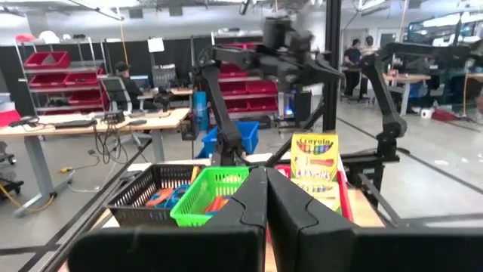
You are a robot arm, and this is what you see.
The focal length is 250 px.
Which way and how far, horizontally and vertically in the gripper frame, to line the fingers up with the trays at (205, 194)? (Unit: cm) 7.7 left, 18.2 down
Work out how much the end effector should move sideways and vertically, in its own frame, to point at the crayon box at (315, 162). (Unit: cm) 10.5 right, 11.7 down
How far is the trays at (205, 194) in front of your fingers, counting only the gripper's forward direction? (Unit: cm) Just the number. 26.9
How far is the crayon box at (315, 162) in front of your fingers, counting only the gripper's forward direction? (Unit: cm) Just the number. 26.5
